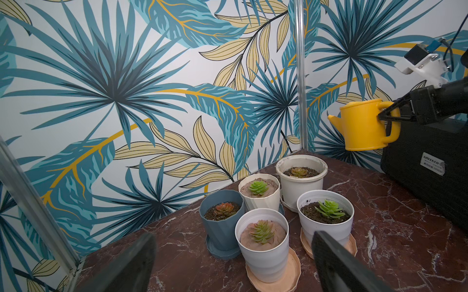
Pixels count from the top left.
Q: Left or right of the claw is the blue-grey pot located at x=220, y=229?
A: Left
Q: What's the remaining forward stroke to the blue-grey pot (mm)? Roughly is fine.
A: About 235 millimetres
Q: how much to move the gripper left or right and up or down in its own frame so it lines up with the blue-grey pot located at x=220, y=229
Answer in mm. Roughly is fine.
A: Left by 36 millimetres, down by 300 millimetres
